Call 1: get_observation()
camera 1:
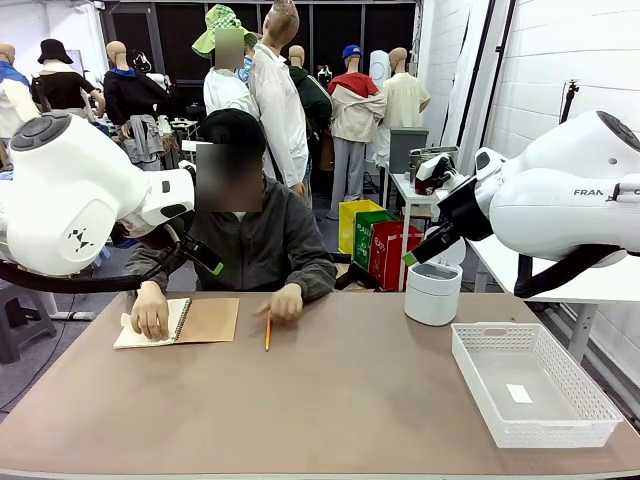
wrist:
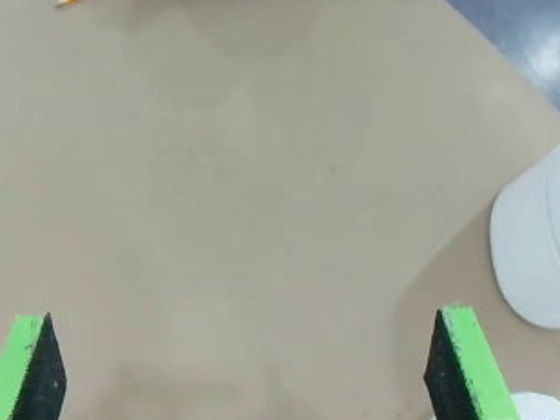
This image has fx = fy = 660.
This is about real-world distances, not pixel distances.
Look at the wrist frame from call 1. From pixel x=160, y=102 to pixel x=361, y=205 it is 17.5 cm.
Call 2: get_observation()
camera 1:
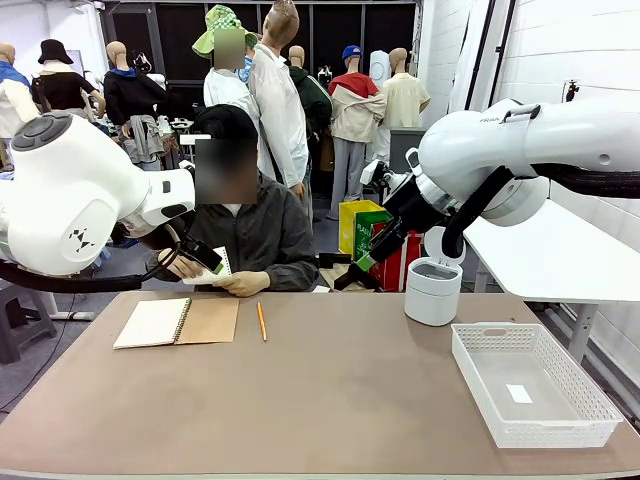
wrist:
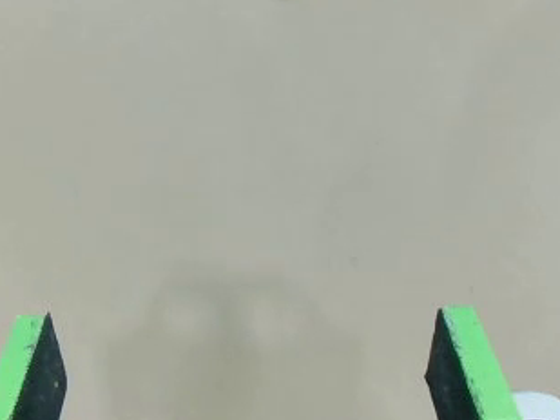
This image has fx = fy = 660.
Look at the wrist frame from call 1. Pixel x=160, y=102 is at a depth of 50.1 cm.
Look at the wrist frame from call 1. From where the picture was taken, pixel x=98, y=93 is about 49.5 cm away.
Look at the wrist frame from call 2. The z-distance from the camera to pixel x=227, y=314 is 44.0 cm.
